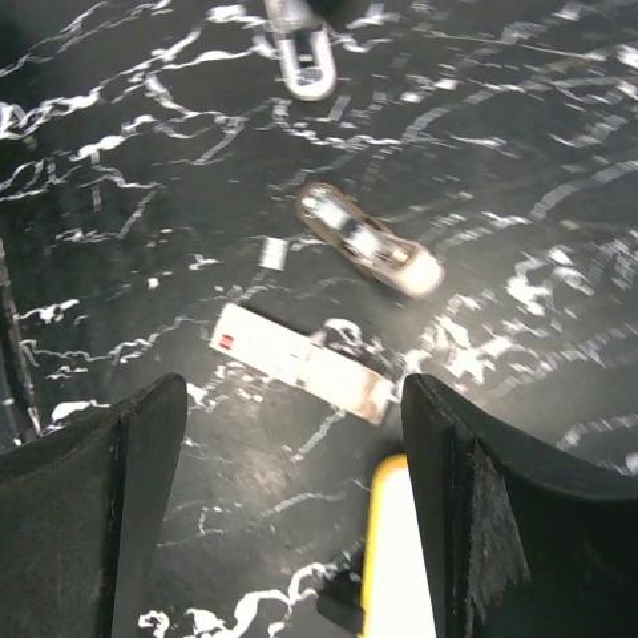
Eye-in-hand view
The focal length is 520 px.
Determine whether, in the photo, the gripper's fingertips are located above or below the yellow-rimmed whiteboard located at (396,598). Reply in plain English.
The gripper's fingertips appear above the yellow-rimmed whiteboard located at (396,598) in the photo.
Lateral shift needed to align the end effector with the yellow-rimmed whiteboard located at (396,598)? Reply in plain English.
It comes to 4.7 centimeters right.
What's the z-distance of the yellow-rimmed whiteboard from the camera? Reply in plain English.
It's about 27.2 centimeters away.
